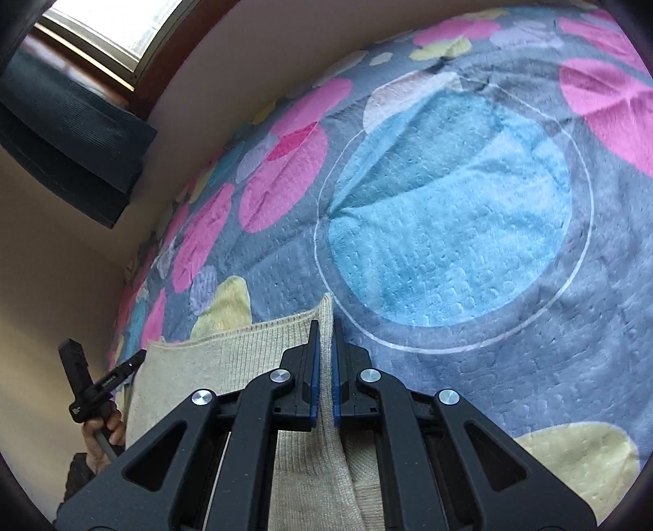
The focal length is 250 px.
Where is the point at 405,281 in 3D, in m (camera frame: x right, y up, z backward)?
(0.034, -0.007, -0.104)

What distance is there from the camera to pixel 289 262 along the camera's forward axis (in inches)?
6.31

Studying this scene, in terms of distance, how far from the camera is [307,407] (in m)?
0.068

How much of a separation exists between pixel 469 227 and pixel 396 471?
9.3 centimetres

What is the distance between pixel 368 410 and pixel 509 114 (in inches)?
6.52

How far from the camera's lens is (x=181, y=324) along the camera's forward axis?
238 mm

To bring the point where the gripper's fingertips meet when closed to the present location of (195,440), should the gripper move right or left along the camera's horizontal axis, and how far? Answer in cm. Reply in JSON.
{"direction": "left", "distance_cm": 3.5}

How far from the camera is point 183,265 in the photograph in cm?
31.0

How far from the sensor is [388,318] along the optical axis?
0.101 m

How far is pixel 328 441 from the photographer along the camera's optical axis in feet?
0.289

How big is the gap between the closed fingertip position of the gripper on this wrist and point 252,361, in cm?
5.0

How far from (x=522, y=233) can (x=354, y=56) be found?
0.384 metres

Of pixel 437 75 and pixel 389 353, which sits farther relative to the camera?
pixel 437 75

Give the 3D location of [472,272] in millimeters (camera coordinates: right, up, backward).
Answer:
(57, -3, -86)

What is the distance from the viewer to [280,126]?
11.90 inches

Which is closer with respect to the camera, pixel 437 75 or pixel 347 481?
pixel 347 481

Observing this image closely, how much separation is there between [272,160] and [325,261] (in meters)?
0.170

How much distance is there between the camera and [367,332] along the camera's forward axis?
0.104 metres

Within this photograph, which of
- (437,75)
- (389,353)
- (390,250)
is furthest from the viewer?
(437,75)

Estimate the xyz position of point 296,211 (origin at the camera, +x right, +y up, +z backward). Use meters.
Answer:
(-0.021, 0.039, -0.181)

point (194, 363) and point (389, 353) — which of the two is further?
point (194, 363)

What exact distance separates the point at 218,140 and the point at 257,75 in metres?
0.181

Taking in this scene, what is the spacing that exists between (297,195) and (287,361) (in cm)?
13.5

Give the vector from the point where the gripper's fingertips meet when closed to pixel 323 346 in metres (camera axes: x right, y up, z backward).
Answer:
(-0.002, 0.000, 0.020)

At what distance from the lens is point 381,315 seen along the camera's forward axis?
0.103 metres

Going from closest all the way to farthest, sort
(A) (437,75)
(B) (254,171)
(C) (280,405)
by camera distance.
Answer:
(C) (280,405)
(A) (437,75)
(B) (254,171)

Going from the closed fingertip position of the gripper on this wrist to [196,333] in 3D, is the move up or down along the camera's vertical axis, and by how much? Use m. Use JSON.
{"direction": "down", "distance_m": 0.026}
